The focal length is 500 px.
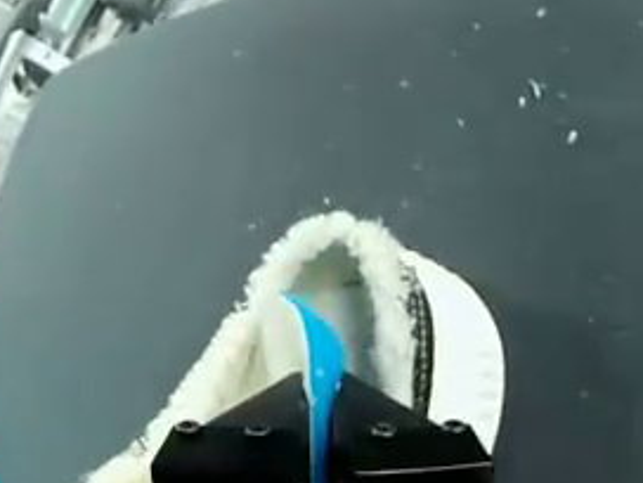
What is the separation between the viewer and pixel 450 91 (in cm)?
18.8

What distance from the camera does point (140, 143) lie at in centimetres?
31.5

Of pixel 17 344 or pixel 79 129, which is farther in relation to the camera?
pixel 79 129

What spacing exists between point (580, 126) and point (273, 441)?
14.1 centimetres

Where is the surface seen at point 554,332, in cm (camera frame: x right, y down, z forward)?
(7.1, 2.9, 14.0)

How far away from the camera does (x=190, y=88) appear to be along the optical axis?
0.988 ft

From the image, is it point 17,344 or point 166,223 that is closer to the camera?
point 166,223

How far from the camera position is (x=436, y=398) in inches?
4.63

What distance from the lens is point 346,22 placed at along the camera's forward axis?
0.236 meters

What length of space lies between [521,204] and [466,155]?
0.030m

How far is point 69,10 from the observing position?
100.43 inches

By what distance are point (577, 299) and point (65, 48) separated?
3.225 meters

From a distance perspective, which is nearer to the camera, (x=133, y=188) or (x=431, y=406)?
(x=431, y=406)

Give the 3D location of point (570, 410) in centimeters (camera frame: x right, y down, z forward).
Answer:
(7.3, 5.1, 12.9)

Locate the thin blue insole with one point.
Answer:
(306, 344)

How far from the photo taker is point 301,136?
0.228 m

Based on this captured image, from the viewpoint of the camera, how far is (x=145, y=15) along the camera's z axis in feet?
6.460

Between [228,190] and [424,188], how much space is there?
0.106 meters
